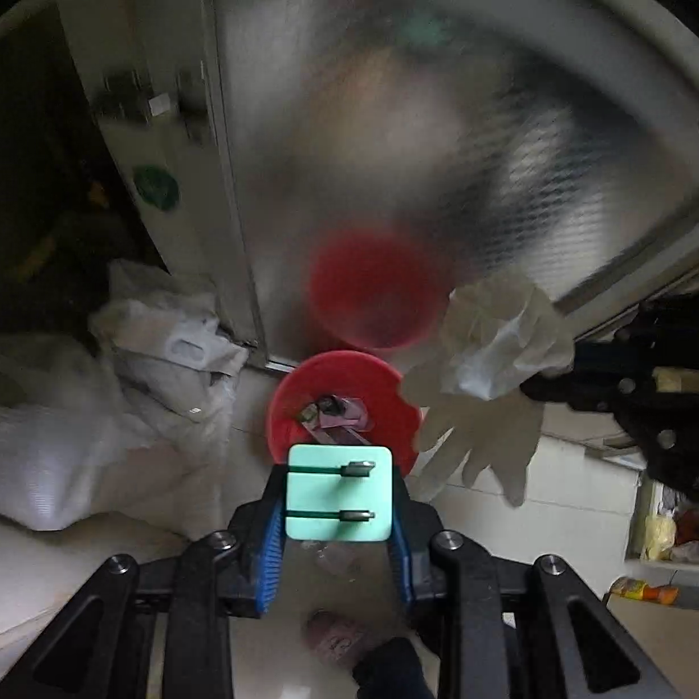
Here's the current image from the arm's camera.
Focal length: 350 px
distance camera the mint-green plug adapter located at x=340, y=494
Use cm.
9.2 cm
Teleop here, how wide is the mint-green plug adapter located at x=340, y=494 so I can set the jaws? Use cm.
2.9 cm
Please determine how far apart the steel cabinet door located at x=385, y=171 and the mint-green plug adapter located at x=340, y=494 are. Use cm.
20.2 cm
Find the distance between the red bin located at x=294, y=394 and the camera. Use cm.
55.7 cm
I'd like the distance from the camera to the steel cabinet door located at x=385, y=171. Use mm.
200 mm
